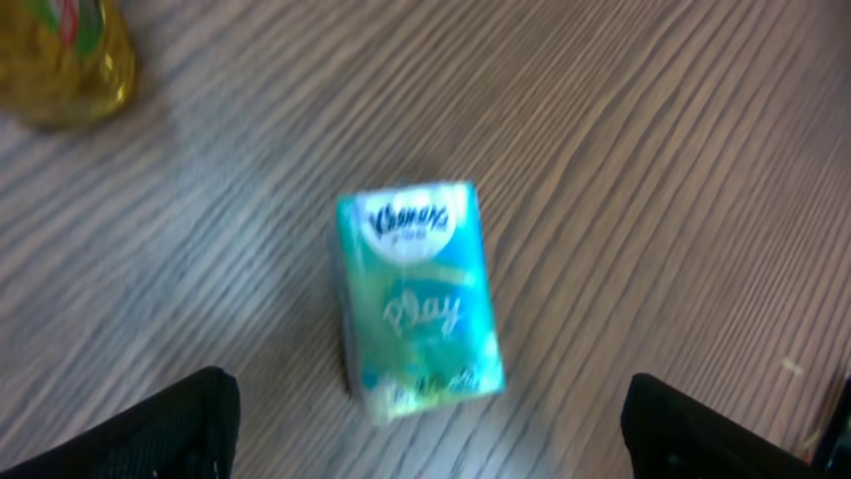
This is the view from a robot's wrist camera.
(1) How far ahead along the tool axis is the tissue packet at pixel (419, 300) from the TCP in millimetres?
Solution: 42
